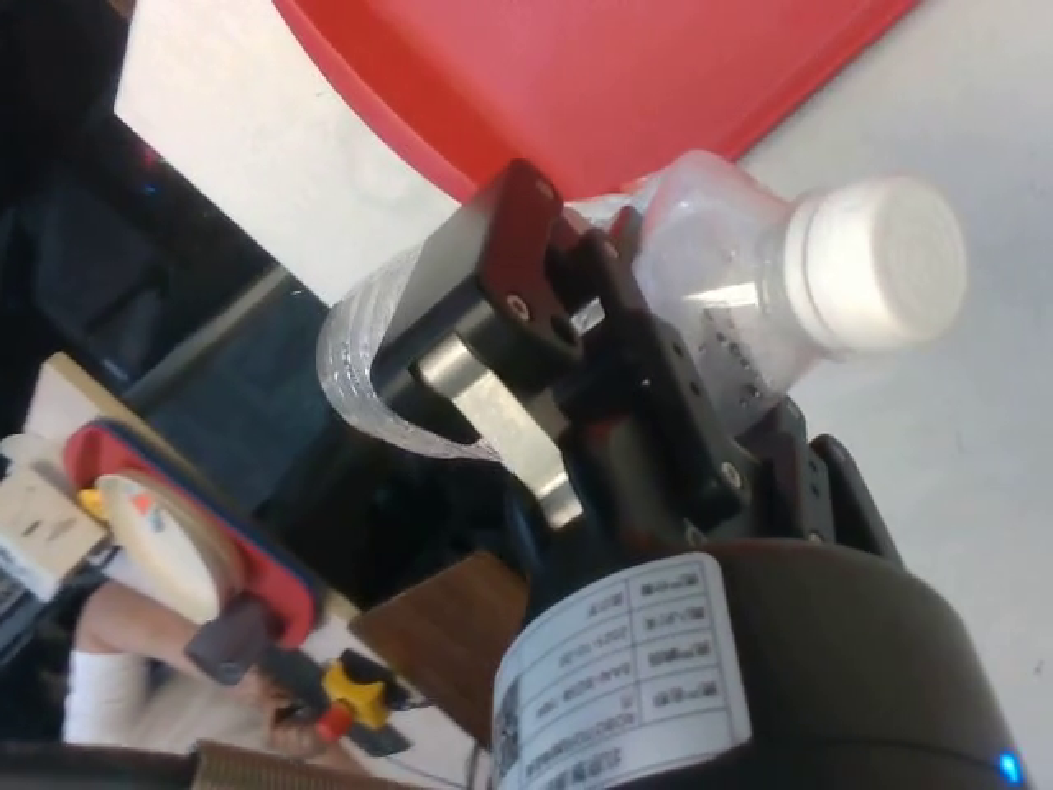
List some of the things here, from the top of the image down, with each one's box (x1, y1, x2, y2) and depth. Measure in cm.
- red tray: [275, 0, 918, 201]; 46.0 cm
- red tray: [64, 420, 321, 648]; 125.3 cm
- white box: [0, 467, 109, 601]; 136.8 cm
- white plate: [122, 471, 247, 592]; 123.4 cm
- white plate: [95, 474, 240, 624]; 127.6 cm

